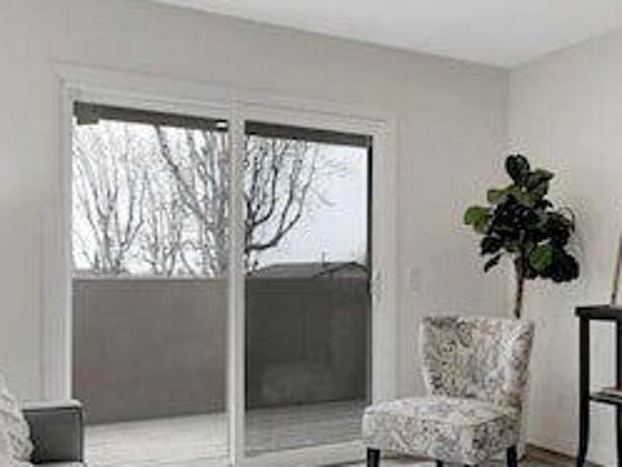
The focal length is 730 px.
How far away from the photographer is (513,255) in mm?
4159

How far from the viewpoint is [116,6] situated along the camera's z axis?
3.93 meters

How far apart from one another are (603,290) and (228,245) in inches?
83.4

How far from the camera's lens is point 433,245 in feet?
14.9

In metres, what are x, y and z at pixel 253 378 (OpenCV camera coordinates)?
(-0.29, 0.81, 4.22)

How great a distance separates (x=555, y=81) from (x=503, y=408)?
2.14 meters

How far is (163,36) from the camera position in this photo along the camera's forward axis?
158 inches

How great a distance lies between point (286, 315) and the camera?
4.32 meters

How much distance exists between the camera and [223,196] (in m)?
4.18

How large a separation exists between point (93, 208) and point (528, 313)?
2.63m

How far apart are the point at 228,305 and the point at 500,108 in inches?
87.4

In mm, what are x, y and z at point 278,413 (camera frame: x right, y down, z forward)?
(-158, 1034, 4297)

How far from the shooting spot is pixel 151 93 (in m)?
3.98

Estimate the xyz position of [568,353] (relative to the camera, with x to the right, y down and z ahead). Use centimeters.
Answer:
(157, 73, 426)

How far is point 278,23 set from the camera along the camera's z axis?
4194mm

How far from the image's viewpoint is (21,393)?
145 inches

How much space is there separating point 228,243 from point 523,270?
164 centimetres

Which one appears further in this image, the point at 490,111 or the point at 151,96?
the point at 490,111

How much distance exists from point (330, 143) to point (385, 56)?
0.64 m
